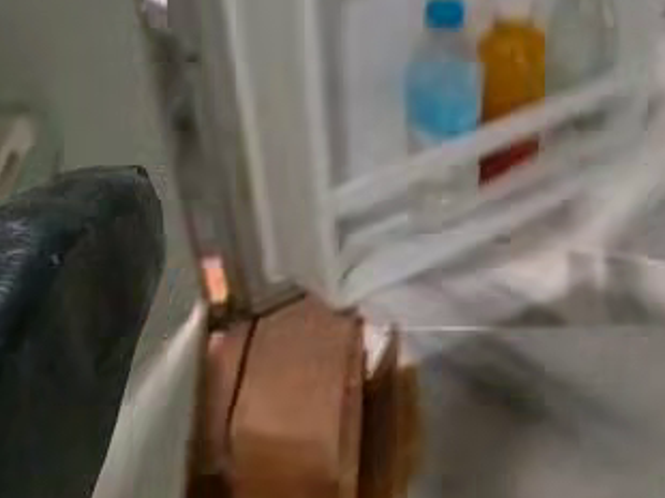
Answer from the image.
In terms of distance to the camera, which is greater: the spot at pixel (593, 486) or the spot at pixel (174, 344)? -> The spot at pixel (593, 486).
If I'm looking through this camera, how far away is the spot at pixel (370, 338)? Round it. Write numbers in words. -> One hundred three centimetres.
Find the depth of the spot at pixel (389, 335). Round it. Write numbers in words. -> One hundred two centimetres.
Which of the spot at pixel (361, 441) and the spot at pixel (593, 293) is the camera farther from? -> The spot at pixel (593, 293).
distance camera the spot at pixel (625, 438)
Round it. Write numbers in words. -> Ninety-three centimetres.
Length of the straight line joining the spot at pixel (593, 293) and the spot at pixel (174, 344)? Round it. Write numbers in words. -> Fifty-nine centimetres.
